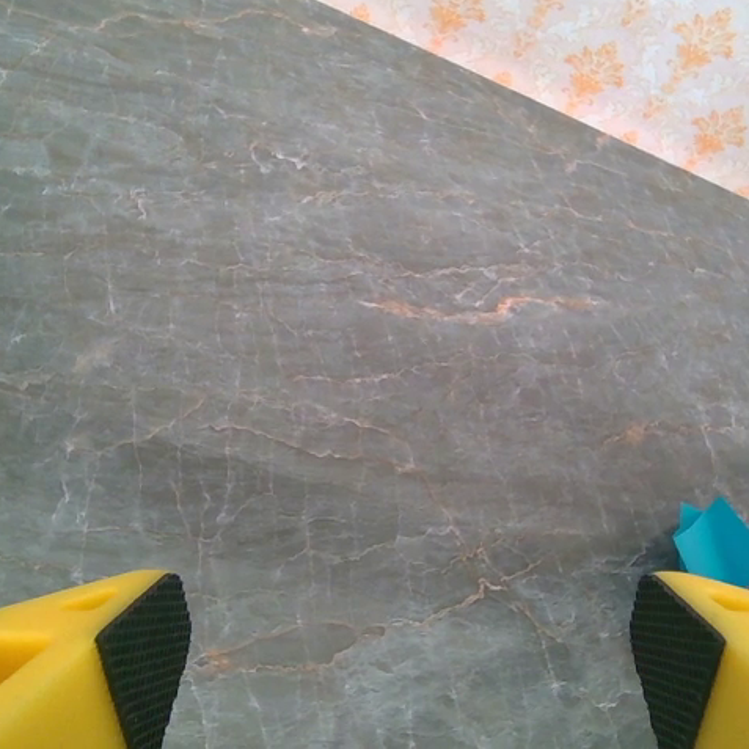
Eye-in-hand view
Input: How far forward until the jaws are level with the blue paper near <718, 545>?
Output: About 19.6 cm along the axis.
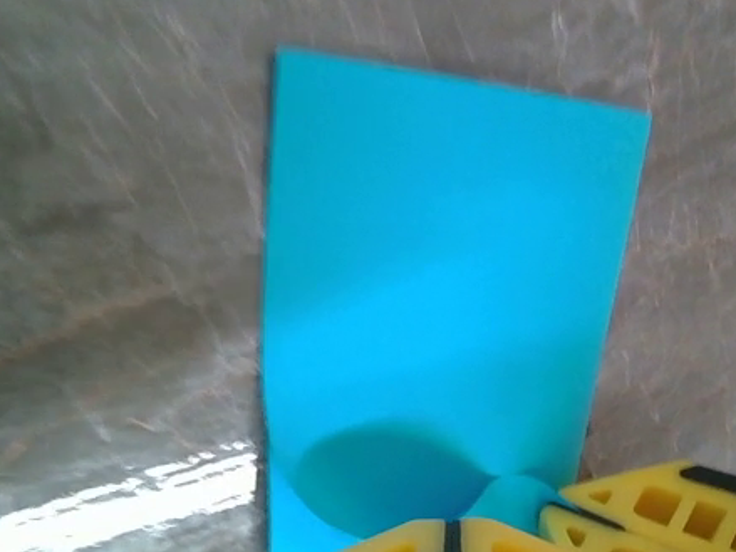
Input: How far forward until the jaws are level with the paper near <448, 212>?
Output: About 6.5 cm along the axis.
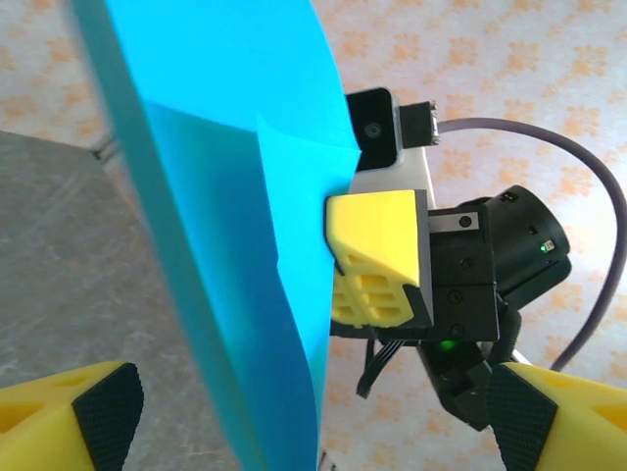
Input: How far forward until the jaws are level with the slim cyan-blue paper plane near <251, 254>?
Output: About 1.1 cm along the axis.
